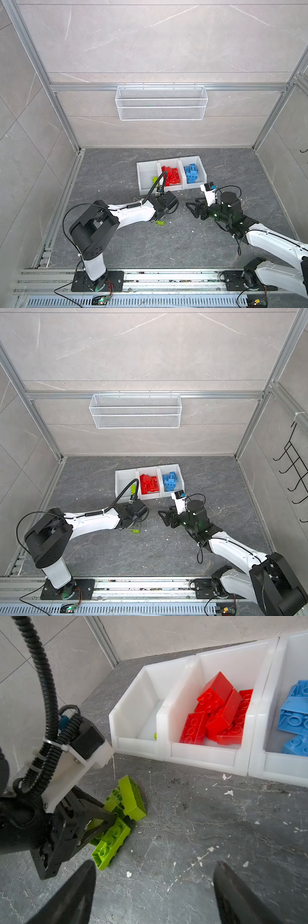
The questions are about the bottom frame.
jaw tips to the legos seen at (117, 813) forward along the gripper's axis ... 15 centimetres.
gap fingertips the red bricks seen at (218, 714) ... 22 centimetres.
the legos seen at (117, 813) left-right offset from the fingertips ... 6 centimetres to the left.
